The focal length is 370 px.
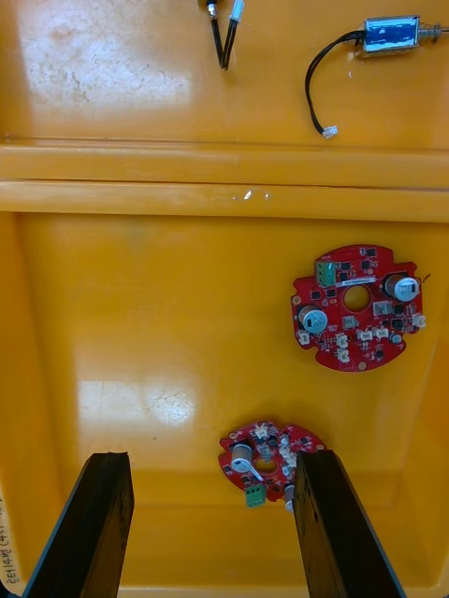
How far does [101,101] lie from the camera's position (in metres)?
0.22

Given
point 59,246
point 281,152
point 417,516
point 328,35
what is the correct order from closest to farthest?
point 281,152, point 328,35, point 59,246, point 417,516

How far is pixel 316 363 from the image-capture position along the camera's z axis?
0.28 metres

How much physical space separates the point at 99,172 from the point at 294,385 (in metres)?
0.21

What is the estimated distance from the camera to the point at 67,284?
25.7 cm

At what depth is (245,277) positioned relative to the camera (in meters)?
0.26

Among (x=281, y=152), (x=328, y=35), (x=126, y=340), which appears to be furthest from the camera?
(x=126, y=340)

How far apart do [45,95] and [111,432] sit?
0.813 ft

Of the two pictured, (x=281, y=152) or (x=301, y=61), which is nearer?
(x=281, y=152)

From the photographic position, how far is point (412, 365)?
0.921ft

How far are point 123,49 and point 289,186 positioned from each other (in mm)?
131

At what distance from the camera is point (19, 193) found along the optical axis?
0.17 meters

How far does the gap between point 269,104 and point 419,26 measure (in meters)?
0.09

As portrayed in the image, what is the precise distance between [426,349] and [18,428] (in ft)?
0.99

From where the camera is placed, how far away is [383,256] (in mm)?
249

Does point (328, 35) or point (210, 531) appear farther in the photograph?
point (210, 531)

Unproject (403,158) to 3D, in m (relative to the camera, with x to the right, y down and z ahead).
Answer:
(0.087, -0.061, 0.169)

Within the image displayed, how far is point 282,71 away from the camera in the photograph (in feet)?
0.70

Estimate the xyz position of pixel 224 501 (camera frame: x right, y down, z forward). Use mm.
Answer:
(8, 189, 326)

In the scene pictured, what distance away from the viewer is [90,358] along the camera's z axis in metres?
0.28

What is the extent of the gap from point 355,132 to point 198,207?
0.12 m

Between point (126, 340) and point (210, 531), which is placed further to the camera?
point (210, 531)

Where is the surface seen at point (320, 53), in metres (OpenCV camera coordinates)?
(0.060, -0.136, 0.209)
